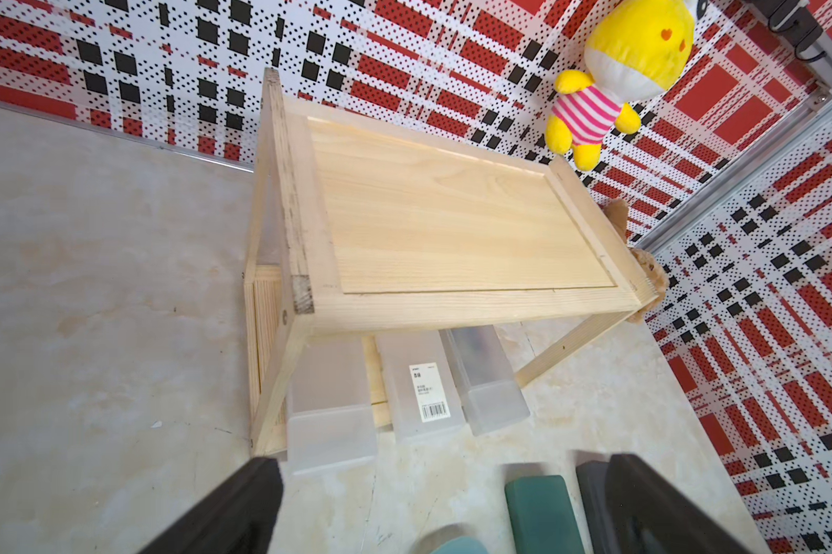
how far left or right do the fingers have to go to be in line with the white barcode label
(Unit: cm) Number only. Count left as positive. +1.4
How far does the arm still need to advance before the fingertips are even with the white barcode label? (Unit: cm) Number only. 21.8
